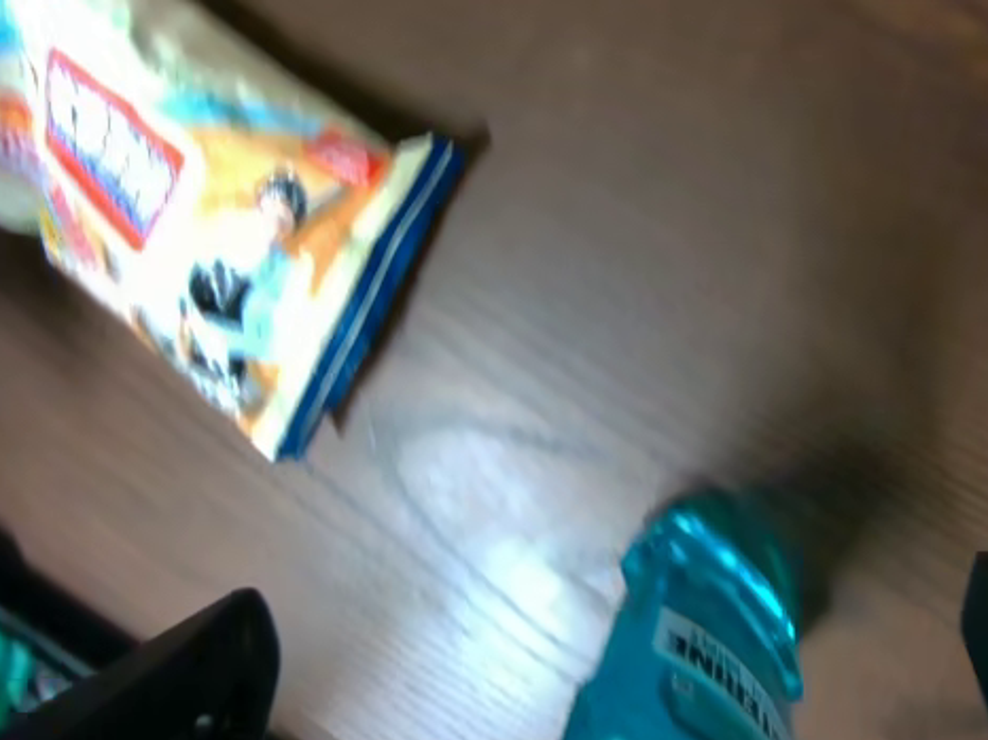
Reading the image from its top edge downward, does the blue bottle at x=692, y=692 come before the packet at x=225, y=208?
No
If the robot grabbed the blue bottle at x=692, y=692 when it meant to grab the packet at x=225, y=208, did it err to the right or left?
Right
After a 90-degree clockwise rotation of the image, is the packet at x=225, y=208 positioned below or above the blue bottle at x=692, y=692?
Above
